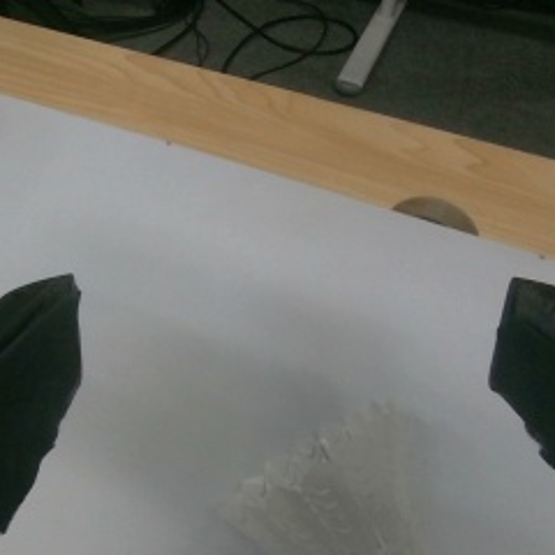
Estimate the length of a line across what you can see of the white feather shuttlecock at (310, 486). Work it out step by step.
Actual size ~ 6.6 cm
Edges: (232, 495), (407, 476)
Apparent size = sqrt((407 - 232)**2 + (495 - 476)**2) = 176 px
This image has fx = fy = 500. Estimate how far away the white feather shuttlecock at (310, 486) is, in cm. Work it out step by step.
Distance = focal length * actual size / apparent size = 500 * 6.6 / 176 = 18.8 cm
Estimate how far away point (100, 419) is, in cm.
19.8
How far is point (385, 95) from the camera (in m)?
1.321
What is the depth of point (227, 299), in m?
0.228
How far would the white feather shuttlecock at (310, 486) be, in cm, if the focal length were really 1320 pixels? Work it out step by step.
Distance = focal length * actual size / apparent size = 1320 * 6.6 / 176 = 49.5 cm
